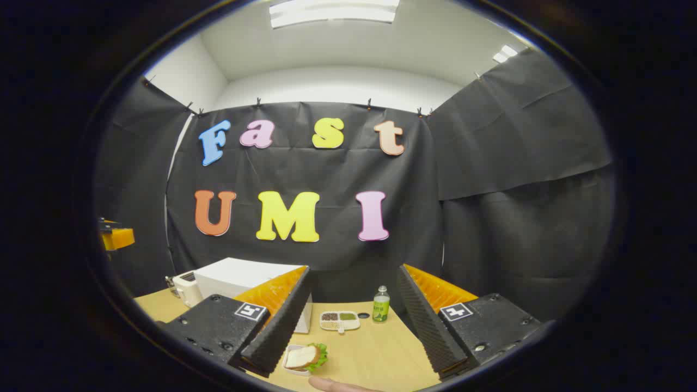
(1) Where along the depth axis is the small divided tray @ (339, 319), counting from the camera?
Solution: I'd estimate 556 millimeters.
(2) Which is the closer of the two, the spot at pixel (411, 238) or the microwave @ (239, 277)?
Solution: The microwave @ (239, 277), I think.
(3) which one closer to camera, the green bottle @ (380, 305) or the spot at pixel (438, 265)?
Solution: The green bottle @ (380, 305) is nearer the lens.
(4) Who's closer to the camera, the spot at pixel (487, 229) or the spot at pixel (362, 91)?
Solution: The nearer one is the spot at pixel (487, 229).
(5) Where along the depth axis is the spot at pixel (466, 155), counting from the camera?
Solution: The camera is 725 millimeters from the spot at pixel (466, 155).
